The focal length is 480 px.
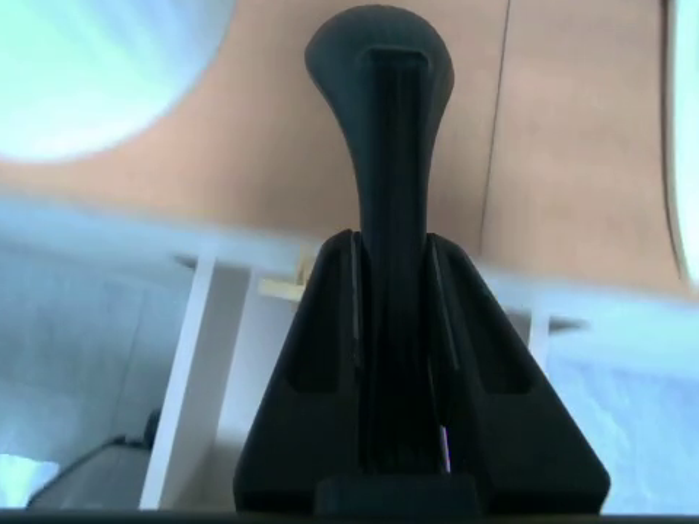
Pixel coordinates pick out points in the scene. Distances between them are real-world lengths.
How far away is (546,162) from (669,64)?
88 millimetres

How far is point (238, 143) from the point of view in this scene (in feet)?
0.770

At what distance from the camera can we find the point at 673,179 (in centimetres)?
22.6

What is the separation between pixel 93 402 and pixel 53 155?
3.153ft

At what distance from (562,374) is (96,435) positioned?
0.992m

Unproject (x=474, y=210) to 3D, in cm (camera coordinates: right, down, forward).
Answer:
(6.0, -2.5, 22.8)

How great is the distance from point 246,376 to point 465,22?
481mm

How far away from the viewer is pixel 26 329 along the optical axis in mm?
1062

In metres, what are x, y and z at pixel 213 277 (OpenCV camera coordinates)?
(-0.135, 0.015, 0.473)

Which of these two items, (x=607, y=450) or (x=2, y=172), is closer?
(x=2, y=172)

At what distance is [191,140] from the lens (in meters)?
0.234

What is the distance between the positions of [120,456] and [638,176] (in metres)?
0.807

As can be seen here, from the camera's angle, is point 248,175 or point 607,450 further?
point 607,450

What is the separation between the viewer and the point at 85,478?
753 millimetres

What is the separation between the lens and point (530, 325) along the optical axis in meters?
0.450

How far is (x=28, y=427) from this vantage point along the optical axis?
1035 millimetres

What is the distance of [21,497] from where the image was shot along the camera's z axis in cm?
101.3

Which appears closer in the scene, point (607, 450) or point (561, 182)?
point (561, 182)

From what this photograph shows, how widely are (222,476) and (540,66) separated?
0.560m

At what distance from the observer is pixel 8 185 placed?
0.236 m

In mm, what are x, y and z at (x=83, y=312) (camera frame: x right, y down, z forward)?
(-590, 111, 1061)
